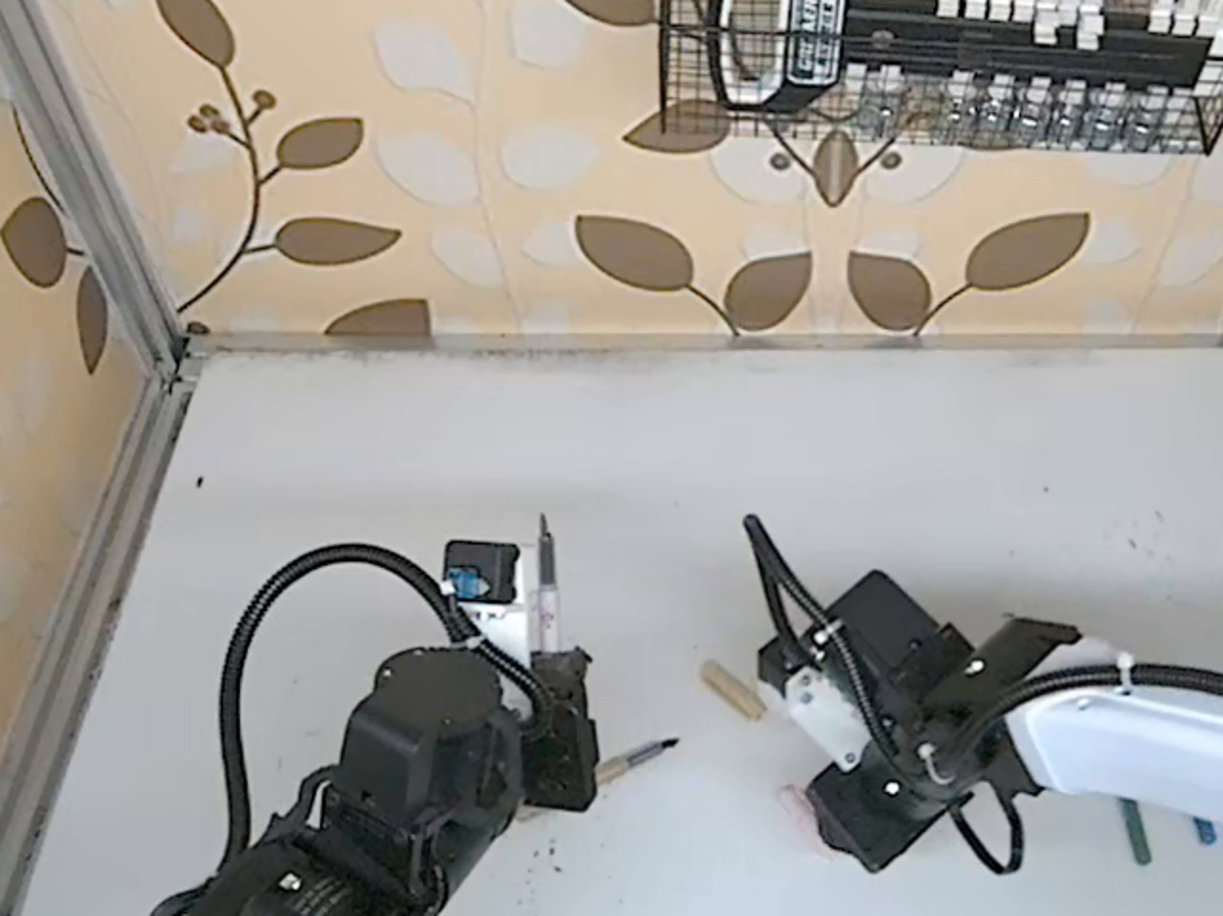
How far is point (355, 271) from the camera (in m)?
1.201
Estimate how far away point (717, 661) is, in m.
1.013
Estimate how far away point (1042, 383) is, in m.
1.217
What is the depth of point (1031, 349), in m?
1.220
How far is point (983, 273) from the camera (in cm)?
120.1
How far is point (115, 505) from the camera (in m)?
1.179
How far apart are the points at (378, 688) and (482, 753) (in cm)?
5.4
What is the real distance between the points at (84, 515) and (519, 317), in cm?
39.8
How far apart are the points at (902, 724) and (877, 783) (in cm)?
7.9
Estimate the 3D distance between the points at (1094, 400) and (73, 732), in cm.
84.9
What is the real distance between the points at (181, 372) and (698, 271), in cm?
46.8
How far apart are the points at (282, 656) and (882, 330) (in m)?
0.697
